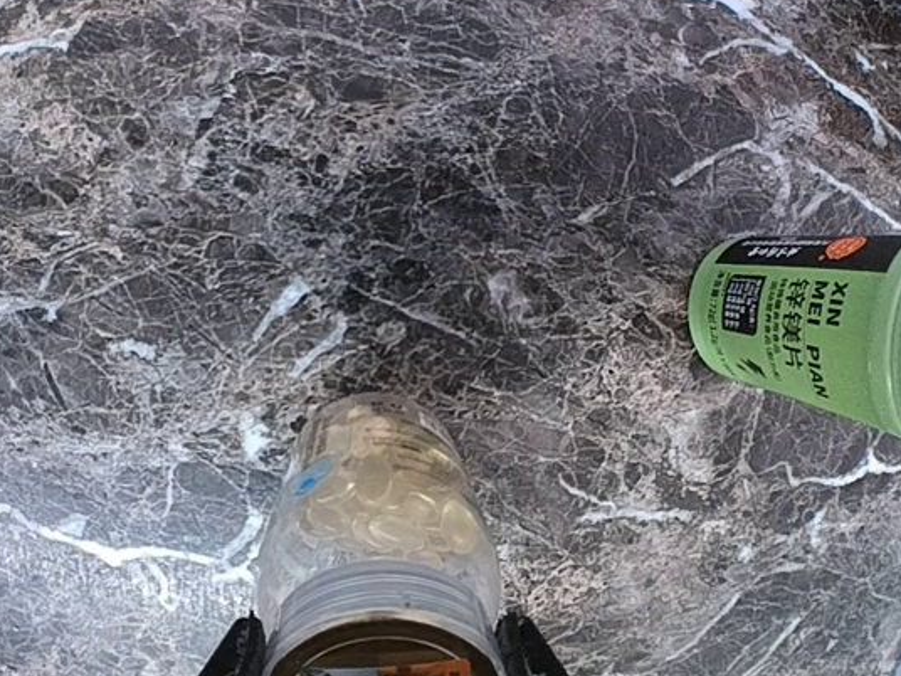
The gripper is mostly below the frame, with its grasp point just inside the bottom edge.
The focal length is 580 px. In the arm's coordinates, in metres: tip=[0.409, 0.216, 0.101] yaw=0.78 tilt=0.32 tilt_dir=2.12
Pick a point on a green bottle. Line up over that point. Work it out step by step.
Green bottle: pixel (816, 320)
Spot straight below the gripper: (381, 646)
Gap right in the picture: about 0.109 m
Gap up in the picture: about 0.057 m
Picture right, in the arm's axes = (cos(yaw), sin(yaw)) = (cos(0.78), sin(0.78)) = (0.711, 0.703)
Picture up, in the arm's axes = (-sin(yaw), cos(yaw)) = (-0.703, 0.711)
Move = gap right * picture right + gap up * picture up = 0.109 * (0.711, 0.703) + 0.057 * (-0.703, 0.711) = (0.037, 0.117) m
Goal = tip + move = (0.409, 0.216) + (0.037, 0.117) = (0.446, 0.333) m
Distance to move = sqrt(0.037^2 + 0.117^2) = 0.123 m
Lined up to begin with (within 0.02 m)? 0.123 >= 0.02, so no
